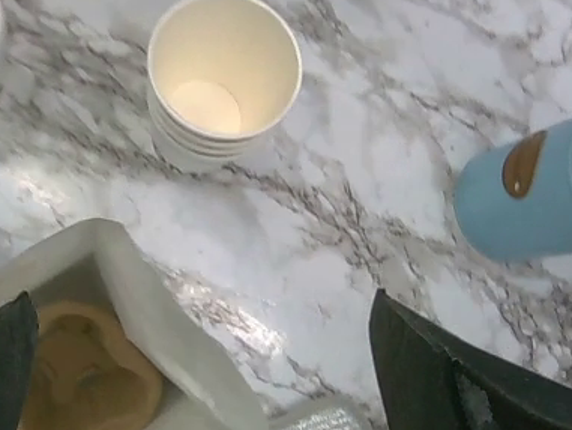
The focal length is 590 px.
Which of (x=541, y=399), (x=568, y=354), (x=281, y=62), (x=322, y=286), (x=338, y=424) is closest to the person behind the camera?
(x=541, y=399)

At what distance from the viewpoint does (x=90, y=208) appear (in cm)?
45.1

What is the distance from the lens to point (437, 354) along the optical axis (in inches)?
4.08

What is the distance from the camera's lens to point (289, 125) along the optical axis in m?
0.515

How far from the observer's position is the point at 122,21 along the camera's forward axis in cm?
48.2

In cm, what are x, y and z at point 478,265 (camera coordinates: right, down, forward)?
(17.2, 4.6, 55.2)

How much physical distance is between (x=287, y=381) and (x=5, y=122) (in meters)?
0.305

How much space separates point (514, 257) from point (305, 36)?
26.7 centimetres

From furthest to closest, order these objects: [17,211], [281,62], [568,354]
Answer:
[568,354], [17,211], [281,62]

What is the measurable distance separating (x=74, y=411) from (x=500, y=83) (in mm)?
480

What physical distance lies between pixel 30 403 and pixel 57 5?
1.024 feet

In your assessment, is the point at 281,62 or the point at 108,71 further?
the point at 108,71

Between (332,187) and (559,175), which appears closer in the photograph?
(559,175)

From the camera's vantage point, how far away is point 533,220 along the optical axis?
47.2 cm

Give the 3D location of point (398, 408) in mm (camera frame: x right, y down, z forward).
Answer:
(24, 41, 126)

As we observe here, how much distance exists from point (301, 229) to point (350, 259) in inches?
2.00

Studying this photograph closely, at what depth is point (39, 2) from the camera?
1.518 ft

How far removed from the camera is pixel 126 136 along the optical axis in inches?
18.47

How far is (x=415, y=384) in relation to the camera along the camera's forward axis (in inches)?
4.52

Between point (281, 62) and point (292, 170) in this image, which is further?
point (292, 170)

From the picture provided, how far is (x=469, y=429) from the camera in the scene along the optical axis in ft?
0.298

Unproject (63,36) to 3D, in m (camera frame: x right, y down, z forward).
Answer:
(-0.180, -0.145, 0.465)

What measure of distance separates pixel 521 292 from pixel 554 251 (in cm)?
7.9
